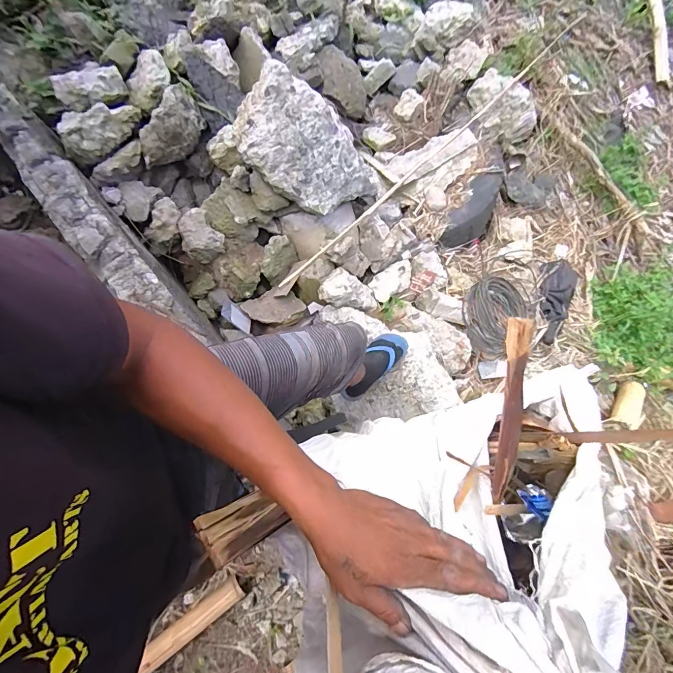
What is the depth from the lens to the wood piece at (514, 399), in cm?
36.4
